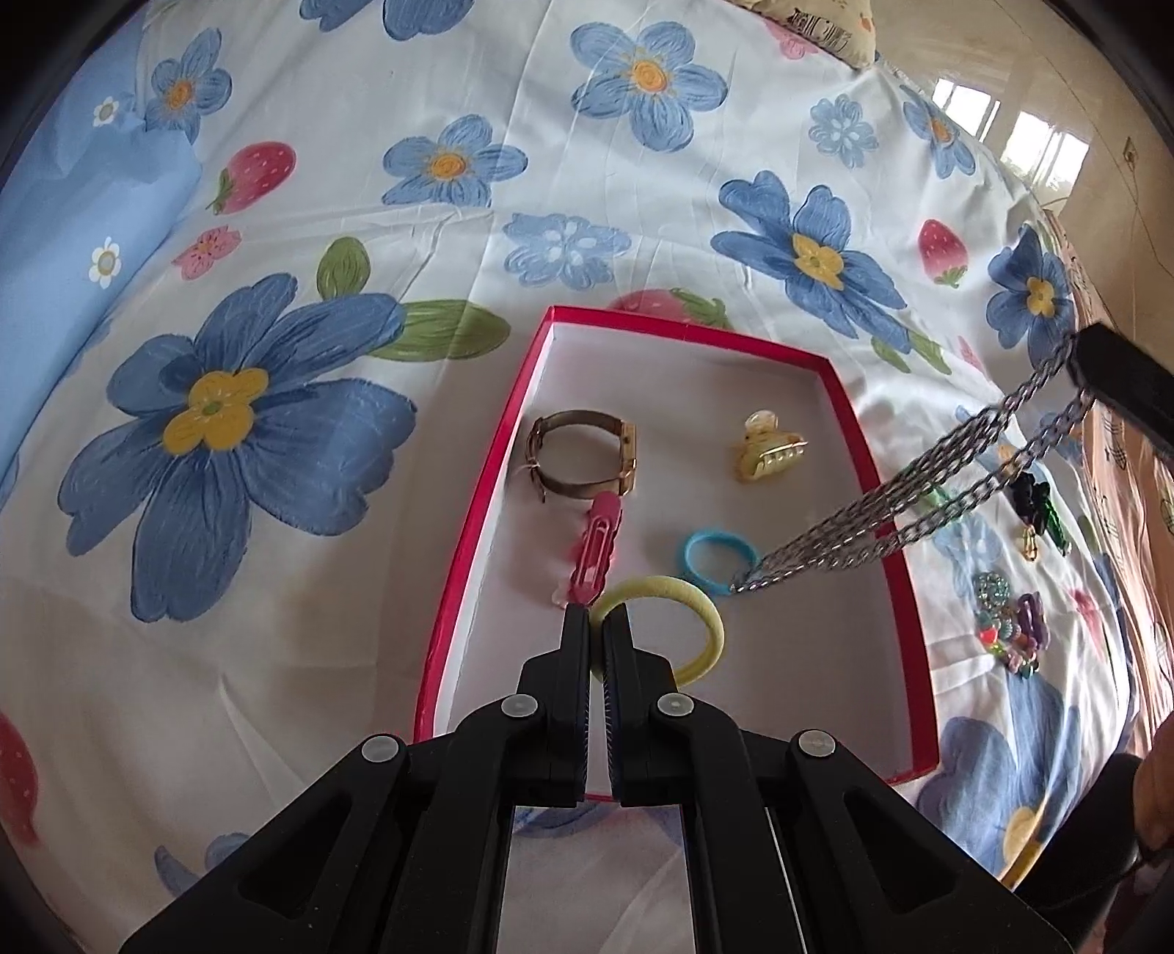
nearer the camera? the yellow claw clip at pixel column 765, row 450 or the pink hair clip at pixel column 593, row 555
the pink hair clip
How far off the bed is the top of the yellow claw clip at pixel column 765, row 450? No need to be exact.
about 5 centimetres
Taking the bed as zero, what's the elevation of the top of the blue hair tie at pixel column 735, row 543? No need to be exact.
about 3 centimetres
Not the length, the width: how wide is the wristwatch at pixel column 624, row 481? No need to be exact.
about 6 centimetres
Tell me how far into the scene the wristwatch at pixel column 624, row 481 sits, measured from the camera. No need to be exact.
about 22 centimetres
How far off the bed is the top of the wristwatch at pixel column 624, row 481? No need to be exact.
about 3 centimetres
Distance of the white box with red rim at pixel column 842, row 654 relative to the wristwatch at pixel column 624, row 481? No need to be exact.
about 14 centimetres
